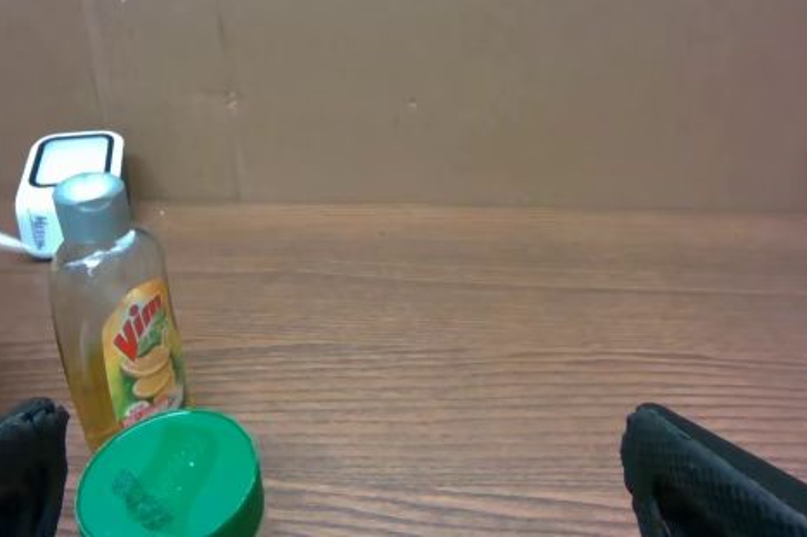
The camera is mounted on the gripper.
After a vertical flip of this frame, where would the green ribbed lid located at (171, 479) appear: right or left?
left

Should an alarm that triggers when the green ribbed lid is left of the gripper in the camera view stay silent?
no

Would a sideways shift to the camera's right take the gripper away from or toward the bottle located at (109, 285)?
away from

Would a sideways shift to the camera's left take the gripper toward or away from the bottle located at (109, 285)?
toward

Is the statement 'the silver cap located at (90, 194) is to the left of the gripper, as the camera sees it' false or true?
true

